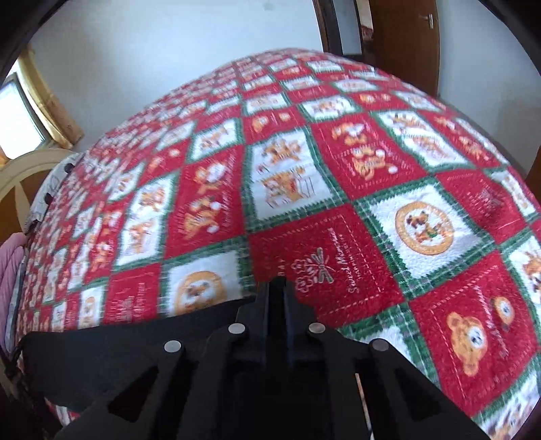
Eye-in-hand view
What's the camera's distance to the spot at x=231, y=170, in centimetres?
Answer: 25.3 cm.
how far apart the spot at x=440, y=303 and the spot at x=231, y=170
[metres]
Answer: 0.257 m.
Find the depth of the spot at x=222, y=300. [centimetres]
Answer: 15.7 cm.
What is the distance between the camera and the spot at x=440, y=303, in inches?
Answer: 3.9 in.
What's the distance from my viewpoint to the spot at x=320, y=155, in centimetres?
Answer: 22.6 cm.
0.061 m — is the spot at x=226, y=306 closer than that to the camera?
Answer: No.
